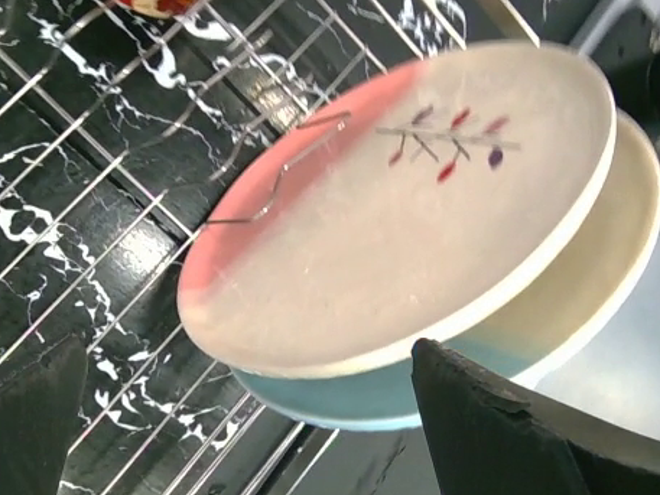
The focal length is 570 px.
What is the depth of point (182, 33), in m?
0.356
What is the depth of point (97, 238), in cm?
33.7
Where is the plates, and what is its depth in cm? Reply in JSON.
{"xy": [402, 209], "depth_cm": 24.0}
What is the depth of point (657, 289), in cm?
47.2
